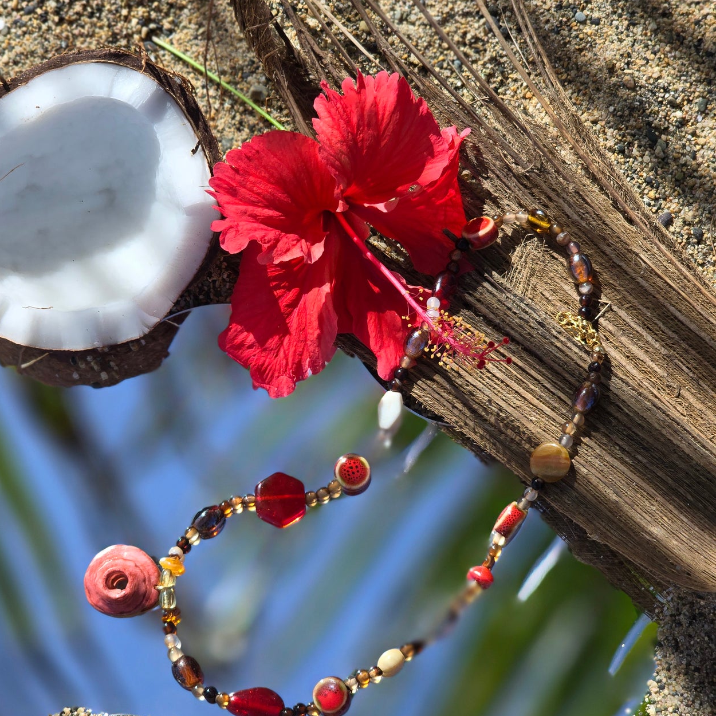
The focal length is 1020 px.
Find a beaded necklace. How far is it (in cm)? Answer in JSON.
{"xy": [353, 475], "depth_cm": 36.3}
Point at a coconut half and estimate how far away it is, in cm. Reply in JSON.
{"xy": [71, 212], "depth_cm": 35.5}
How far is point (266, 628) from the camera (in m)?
0.364
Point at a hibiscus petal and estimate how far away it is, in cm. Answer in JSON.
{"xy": [282, 318], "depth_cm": 32.4}
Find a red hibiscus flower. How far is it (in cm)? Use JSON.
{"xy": [330, 229], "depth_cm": 32.3}
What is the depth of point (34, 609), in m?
0.363
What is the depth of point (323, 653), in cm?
36.4
